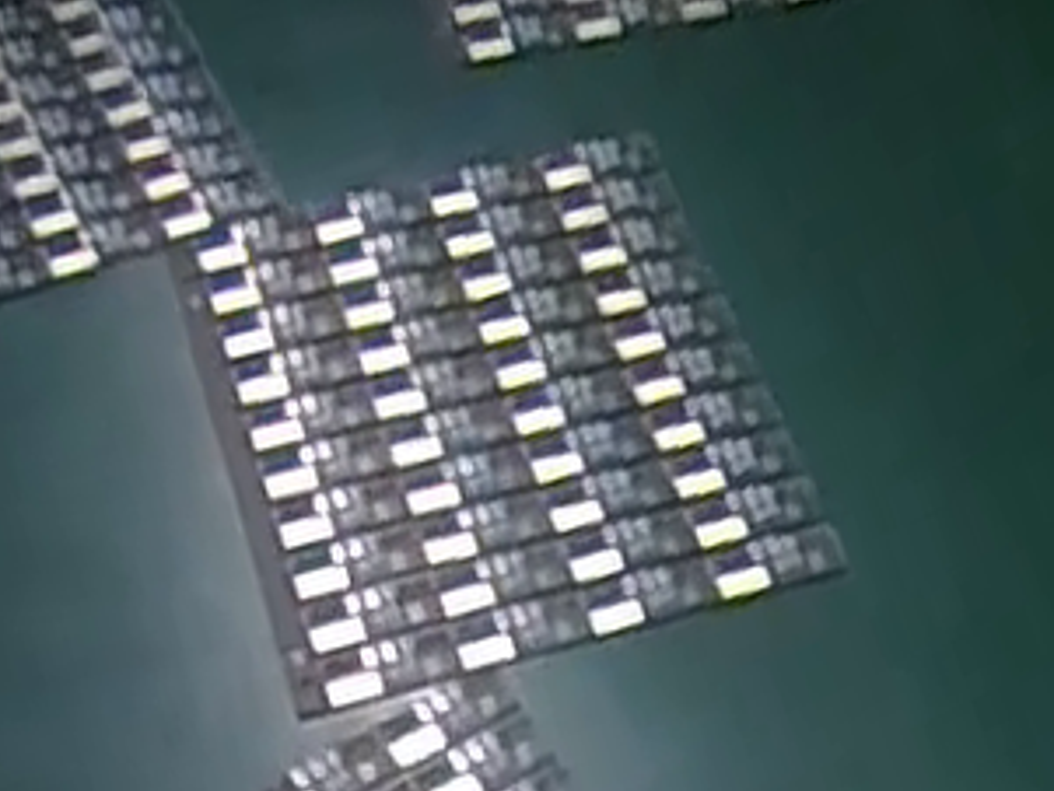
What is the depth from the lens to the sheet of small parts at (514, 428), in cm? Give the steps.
Edge pixels: (236, 475), (745, 338)
Real size across the line of sight ≈ 8.4 cm
Apparent size = sqrt((745 - 236)^2 + (475 - 338)^2) = 527 px
Focal length ≈ 2340 px
Depth = focal length * real size / apparent size = 2340 * 8.4 / 527 = 37.3 cm
